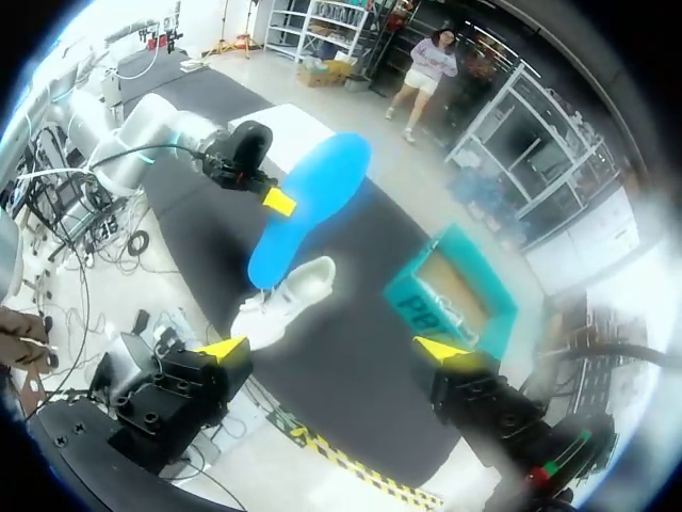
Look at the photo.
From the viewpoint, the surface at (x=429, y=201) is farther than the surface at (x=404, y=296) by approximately 5.0 feet.
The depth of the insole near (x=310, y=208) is 0.9 feet.
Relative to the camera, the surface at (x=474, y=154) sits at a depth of 7.2 feet.
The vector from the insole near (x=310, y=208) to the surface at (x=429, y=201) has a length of 6.9 feet.
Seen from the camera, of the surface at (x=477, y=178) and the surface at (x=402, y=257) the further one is the surface at (x=477, y=178).
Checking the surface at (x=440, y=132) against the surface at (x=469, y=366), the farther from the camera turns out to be the surface at (x=440, y=132).
